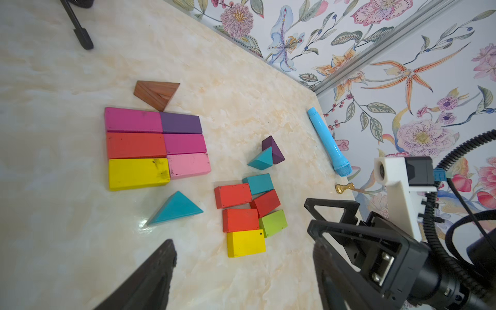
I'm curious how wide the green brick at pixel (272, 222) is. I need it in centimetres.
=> 3.2cm wide.
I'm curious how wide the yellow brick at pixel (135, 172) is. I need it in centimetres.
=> 3.2cm wide.
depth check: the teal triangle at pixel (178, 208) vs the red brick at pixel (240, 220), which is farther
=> Probably the red brick.
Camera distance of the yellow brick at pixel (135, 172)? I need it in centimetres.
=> Maybe 19.6cm.
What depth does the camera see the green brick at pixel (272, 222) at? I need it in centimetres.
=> Estimated at 30.0cm.
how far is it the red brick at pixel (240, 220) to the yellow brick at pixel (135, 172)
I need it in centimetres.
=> Estimated: 15.3cm.
